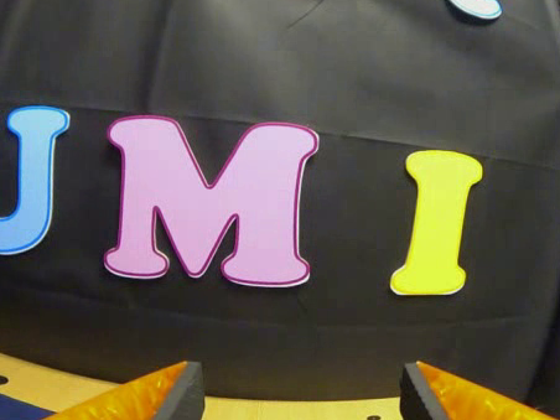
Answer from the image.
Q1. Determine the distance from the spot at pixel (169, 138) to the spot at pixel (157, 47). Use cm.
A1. Approximately 19.2cm.

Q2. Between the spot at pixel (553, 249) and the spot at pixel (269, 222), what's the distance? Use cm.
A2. It's about 67.2cm.

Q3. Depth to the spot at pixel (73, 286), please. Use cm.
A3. The spot at pixel (73, 286) sits about 65.9cm away.

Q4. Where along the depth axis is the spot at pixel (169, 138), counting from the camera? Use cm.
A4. The spot at pixel (169, 138) sits about 63.3cm away.

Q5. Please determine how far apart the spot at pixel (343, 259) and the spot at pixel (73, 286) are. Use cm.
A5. approx 50.4cm

